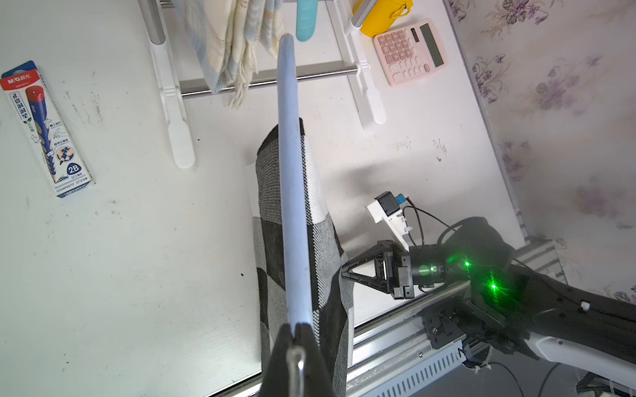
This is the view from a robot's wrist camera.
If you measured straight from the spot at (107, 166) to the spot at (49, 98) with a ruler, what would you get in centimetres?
12 cm.
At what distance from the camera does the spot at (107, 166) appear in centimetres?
40 cm.
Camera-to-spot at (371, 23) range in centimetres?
57 cm.
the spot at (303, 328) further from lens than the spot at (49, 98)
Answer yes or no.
No.
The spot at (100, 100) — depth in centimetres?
41 cm.
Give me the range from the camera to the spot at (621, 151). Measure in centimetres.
59 cm.
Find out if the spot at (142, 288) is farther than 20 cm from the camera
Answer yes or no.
Yes.
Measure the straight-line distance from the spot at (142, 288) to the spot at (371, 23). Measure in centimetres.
63 cm.
